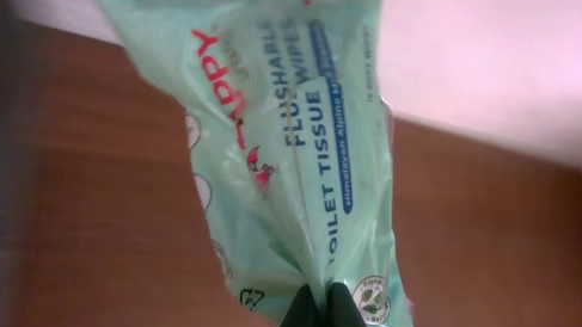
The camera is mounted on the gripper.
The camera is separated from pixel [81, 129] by 474 mm.
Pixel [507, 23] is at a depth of 461 mm.
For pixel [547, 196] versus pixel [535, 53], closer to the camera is pixel [535, 53].
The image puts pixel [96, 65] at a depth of 505 mm.
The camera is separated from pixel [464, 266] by 682 mm.
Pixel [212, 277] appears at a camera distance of 485 mm.
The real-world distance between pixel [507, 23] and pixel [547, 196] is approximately 603 mm.
